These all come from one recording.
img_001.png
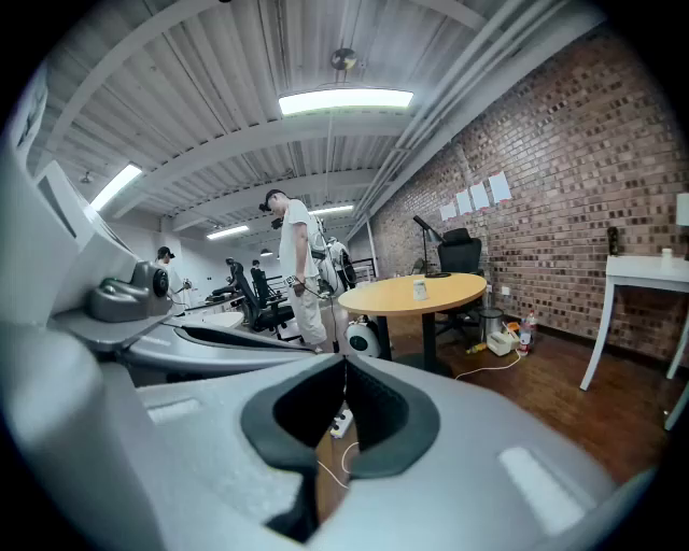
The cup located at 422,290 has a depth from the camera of 0.74 m.
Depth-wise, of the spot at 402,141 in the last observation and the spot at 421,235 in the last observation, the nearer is the spot at 402,141 in the last observation.
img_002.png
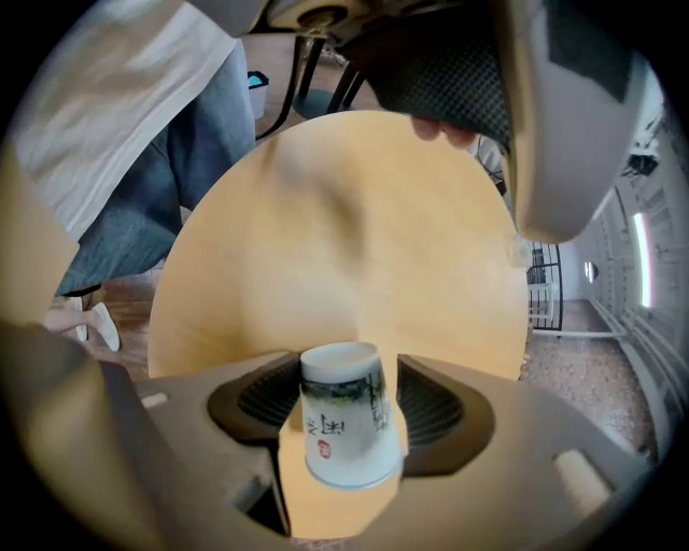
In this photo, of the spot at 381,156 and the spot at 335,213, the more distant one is the spot at 381,156.
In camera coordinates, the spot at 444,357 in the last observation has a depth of 0.19 m.
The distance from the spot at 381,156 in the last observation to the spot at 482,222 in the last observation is 0.27 m.
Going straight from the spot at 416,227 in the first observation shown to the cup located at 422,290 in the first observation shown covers 2.74 m.
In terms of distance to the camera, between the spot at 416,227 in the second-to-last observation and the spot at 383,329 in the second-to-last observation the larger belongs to the spot at 416,227 in the second-to-last observation.
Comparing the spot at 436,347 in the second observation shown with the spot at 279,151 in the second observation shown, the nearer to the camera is the spot at 279,151 in the second observation shown.
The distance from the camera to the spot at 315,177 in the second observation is 0.14 m.
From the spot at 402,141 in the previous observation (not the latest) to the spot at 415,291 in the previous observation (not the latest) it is 2.46 m.
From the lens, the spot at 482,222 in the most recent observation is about 0.28 m away.
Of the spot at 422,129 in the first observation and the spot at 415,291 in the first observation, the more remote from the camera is the spot at 422,129 in the first observation.
